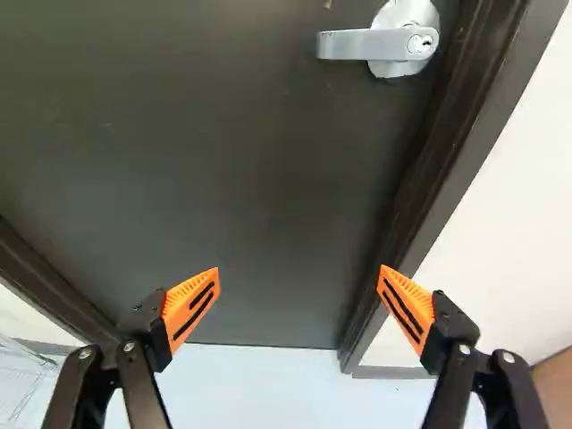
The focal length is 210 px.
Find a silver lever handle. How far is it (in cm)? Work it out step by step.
Position in the image: (363, 44)
Edges: (316, 39), (439, 39)
Span in pixels = 439 − 316 = 123 px
True span ≈ 13.2 cm
Depth = focal length × true span ÷ span in pixels = 210 × 13.2 ÷ 123 = 22.5 cm
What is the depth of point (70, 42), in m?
0.28
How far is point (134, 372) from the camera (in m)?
0.09
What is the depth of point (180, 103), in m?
0.32
